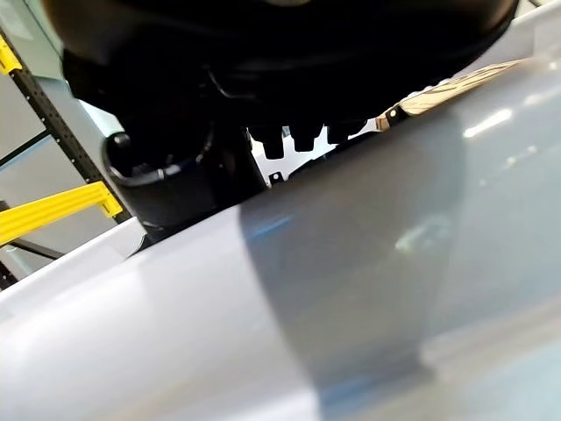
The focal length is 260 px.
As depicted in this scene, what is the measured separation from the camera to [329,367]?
0.210 ft

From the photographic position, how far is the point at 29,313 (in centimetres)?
6.4

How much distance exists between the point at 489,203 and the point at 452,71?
0.028 m

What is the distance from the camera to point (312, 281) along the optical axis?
0.204 ft

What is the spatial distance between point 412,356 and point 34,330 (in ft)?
0.293

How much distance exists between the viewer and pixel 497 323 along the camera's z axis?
0.064m

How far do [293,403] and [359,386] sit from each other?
17 mm

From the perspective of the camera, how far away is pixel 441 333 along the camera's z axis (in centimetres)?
6.4

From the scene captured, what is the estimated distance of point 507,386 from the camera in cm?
6.6

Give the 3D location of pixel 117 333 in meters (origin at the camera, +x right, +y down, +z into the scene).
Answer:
(-0.036, 0.026, 0.059)

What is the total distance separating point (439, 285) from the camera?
0.062m

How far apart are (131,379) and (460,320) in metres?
0.080

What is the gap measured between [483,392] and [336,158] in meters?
0.069

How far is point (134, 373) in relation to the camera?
0.061 m

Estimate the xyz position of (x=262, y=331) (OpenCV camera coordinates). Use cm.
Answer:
(-0.4, 2.7, 6.3)

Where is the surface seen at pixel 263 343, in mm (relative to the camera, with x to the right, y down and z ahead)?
(-4, 30, 63)

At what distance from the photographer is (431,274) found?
0.200 ft

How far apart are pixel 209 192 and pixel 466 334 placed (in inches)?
2.83
